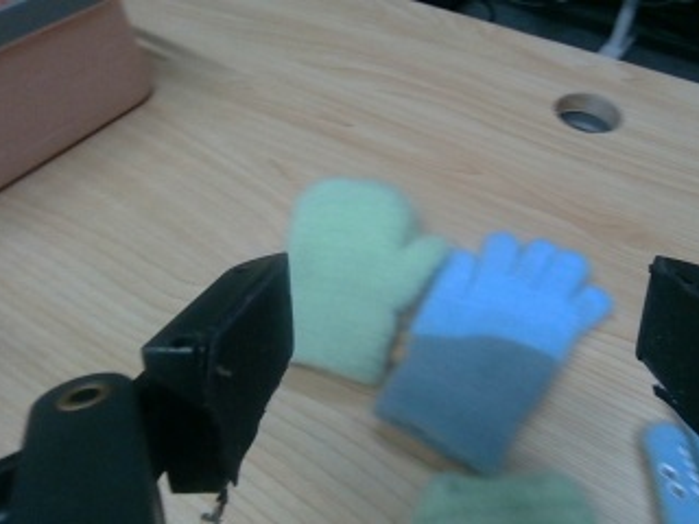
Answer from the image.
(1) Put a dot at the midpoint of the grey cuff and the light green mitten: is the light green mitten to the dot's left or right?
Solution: left
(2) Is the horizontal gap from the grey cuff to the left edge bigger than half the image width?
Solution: yes
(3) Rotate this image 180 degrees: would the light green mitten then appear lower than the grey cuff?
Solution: yes
